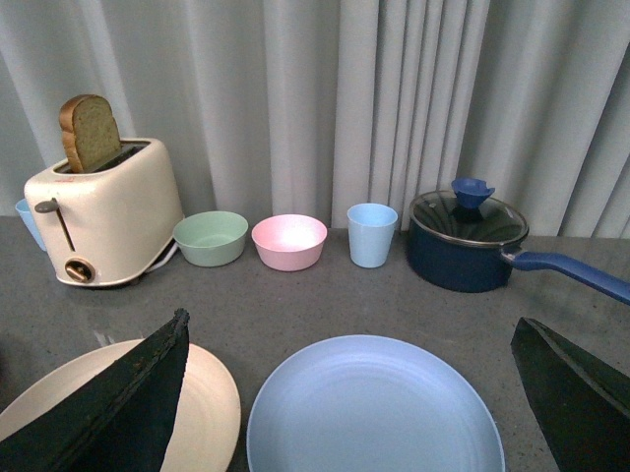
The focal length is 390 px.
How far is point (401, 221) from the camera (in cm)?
68.7
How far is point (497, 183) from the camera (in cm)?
64.7
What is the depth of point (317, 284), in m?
0.559
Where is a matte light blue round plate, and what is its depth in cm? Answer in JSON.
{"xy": [366, 403], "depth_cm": 38.7}
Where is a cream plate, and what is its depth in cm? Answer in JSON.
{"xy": [202, 444], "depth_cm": 34.3}
